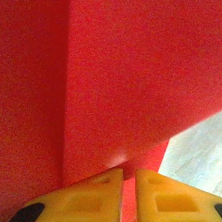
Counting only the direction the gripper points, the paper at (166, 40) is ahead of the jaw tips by 0.011 metres.
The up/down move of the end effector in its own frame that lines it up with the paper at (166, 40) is 0.054 metres up.
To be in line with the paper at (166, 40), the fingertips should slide 0.013 metres right.
